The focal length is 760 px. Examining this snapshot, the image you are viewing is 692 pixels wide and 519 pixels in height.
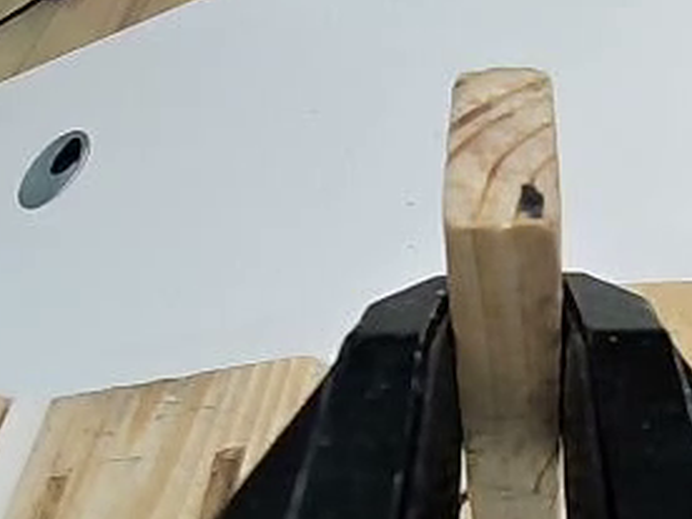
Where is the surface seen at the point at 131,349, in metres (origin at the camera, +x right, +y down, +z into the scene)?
(-0.098, 0.043, 0.383)

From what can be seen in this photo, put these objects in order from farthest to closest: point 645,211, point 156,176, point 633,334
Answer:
point 156,176, point 645,211, point 633,334

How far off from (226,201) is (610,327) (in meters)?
0.340

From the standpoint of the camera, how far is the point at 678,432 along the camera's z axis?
64 millimetres

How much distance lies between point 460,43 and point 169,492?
23.3cm

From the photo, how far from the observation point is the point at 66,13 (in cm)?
75.5

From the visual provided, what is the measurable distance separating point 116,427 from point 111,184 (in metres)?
0.212

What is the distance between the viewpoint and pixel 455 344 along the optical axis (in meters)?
0.088

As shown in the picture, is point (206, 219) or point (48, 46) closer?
point (206, 219)

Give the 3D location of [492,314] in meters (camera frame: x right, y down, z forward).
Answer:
(0.016, 0.006, 0.083)

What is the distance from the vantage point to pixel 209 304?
36.7 cm

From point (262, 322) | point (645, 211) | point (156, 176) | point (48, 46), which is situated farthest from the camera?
point (48, 46)

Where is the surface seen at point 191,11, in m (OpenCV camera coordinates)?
(-0.103, -0.171, 0.562)

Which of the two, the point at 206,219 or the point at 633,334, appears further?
the point at 206,219

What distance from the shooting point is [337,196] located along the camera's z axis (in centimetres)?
35.5

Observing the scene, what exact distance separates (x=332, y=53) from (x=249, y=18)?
10.2 cm

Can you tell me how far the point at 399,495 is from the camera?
0.063 meters

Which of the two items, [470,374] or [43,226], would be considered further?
[43,226]

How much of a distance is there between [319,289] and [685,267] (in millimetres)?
155

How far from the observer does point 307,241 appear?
1.149ft

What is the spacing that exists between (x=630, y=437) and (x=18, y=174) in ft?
1.855

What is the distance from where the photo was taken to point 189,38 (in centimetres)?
53.8

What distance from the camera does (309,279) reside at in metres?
0.336
